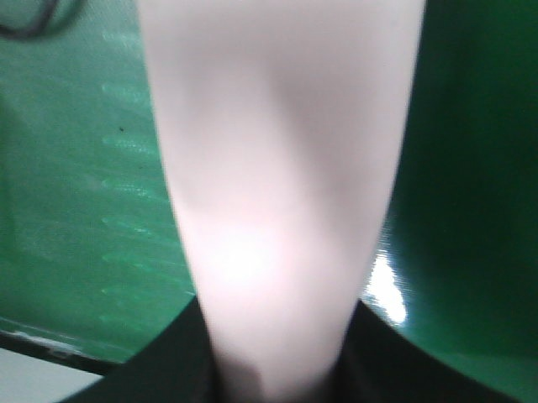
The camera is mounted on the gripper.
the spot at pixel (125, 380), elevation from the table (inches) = 4.2
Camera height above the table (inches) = 5.9
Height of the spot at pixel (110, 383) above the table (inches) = 4.3
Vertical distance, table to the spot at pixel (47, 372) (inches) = 0.9
